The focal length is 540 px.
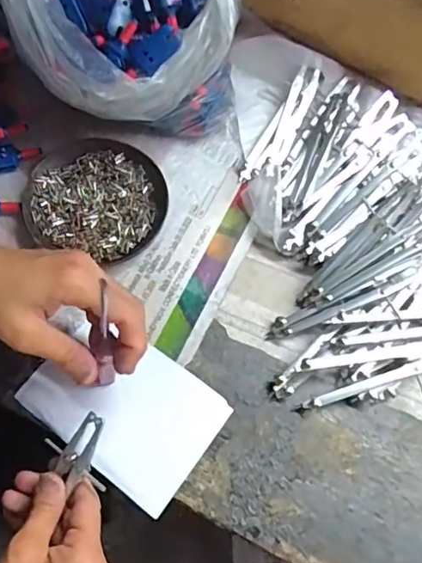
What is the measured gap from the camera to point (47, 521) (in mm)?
329

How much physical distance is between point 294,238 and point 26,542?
291mm

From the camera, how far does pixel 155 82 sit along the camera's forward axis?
0.392m

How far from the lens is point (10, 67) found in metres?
0.463

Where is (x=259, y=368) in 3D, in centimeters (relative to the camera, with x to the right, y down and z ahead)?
(3.7, 6.7, 42.1)

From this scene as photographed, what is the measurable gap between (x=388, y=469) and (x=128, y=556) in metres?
0.654

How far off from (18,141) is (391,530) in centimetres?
41.6

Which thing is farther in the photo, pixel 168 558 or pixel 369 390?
pixel 168 558

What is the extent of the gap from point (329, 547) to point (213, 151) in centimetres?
32.6

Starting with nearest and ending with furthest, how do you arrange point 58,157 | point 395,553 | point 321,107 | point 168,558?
1. point 395,553
2. point 58,157
3. point 321,107
4. point 168,558

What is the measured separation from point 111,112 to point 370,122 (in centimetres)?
22.8

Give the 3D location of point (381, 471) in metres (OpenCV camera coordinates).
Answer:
(0.121, 0.137, 0.404)

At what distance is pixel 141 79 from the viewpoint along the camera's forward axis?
1.283 feet

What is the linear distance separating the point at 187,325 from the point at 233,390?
61mm

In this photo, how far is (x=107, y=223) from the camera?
43.2cm

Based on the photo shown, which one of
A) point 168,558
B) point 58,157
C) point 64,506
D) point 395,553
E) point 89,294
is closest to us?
point 89,294

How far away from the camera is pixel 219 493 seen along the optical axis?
1.266 ft

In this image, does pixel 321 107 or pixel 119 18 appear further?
pixel 321 107

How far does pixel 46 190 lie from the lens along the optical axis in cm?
43.8

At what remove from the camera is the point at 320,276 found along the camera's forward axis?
0.437m

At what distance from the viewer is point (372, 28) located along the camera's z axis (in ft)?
1.600

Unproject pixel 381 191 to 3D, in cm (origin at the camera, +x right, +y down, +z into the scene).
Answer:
(13.7, -7.4, 45.3)

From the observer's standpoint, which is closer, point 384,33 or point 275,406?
point 275,406
